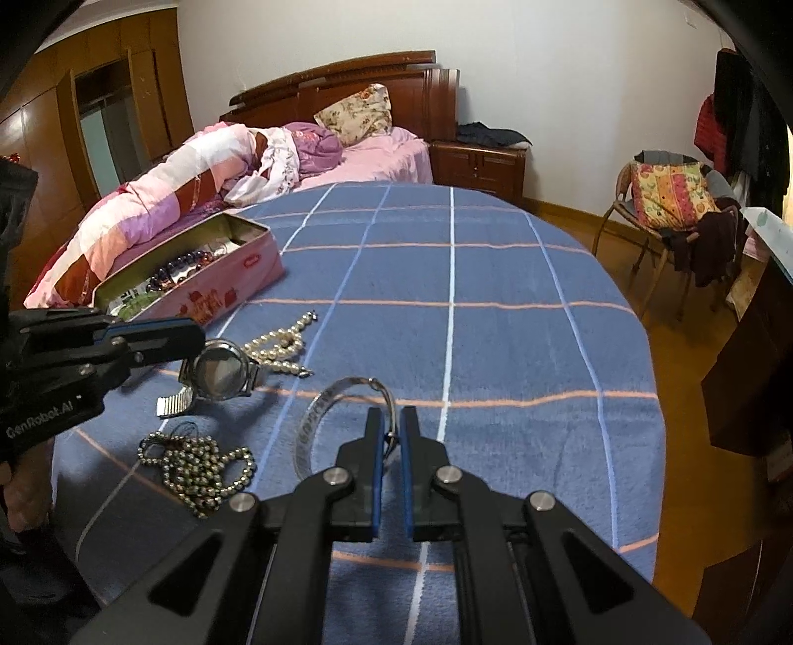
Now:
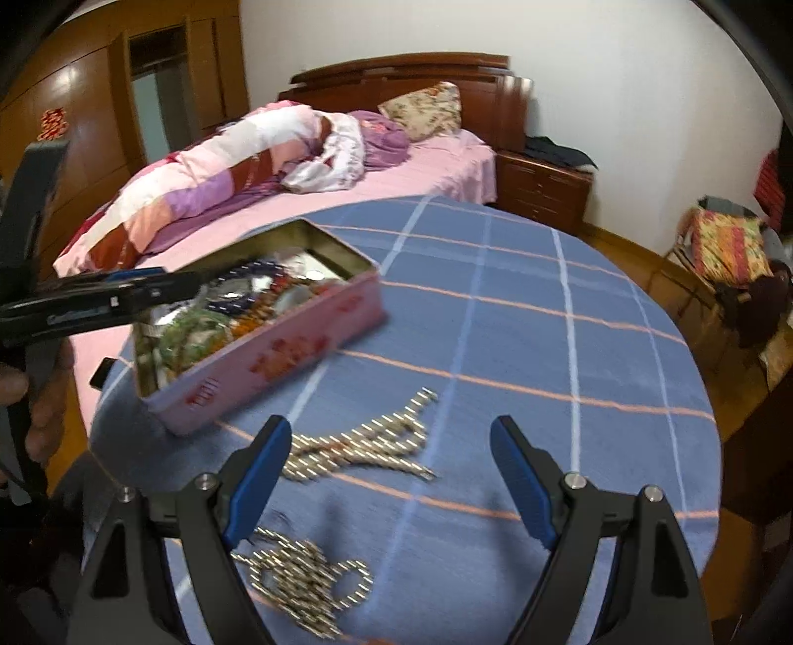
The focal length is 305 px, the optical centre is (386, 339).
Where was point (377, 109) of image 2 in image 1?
[313, 119]
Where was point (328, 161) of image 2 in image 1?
[265, 174]
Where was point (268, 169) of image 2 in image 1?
[211, 188]
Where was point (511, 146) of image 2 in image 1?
[444, 135]
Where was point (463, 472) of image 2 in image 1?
[336, 368]
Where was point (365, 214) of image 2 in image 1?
[281, 204]
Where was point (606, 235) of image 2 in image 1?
[548, 206]
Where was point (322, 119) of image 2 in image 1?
[257, 135]
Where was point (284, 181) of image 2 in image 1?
[226, 198]
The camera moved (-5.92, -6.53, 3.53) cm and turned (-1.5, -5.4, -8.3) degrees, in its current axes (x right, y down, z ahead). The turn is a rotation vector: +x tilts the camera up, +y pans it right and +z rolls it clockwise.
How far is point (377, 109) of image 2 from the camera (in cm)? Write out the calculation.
In image 1: (313, 119)
Lens distortion: too large to triangulate
Depth by eye ≈ 154.9 cm
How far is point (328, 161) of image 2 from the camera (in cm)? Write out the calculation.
In image 1: (265, 174)
Lens distortion: too large to triangulate
Depth by eye ≈ 89.3 cm
